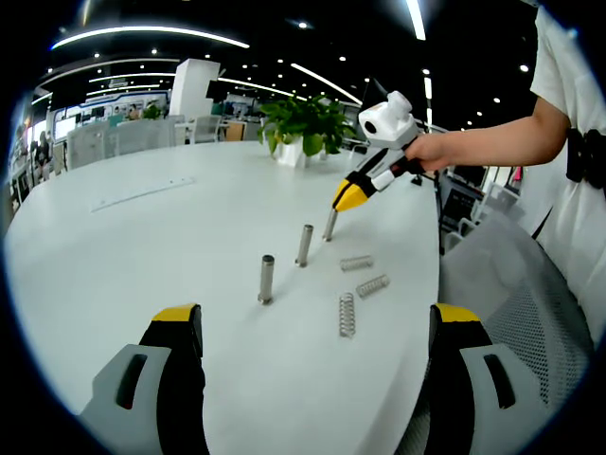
Between the surface at [473, 241] and the surface at [419, 183], what's the distance? Answer in a sentence.
Answer: The distance from the surface at [473, 241] to the surface at [419, 183] is 0.915 meters.
How far away from the viewer does the surface at [473, 241] sit? Answer in a sentence.
Answer: The range from the camera to the surface at [473, 241] is 0.276 meters.
The surface at [384, 320] or the surface at [243, 161], which one's closer? Answer in a sentence.
Answer: Comparing how far the surface at [243, 161] and the surface at [384, 320] are from the camera, the nearer is the surface at [384, 320].
Estimate how far from the lens the surface at [246, 232] is. Tell me briefly.
Answer: The depth of the surface at [246, 232] is 0.306 meters.
By what amount is the surface at [419, 183] deeper than the surface at [422, 161]? Answer in a sentence.
Answer: The additional distance from the camera to the surface at [419, 183], beyond the surface at [422, 161], is 0.793 meters.
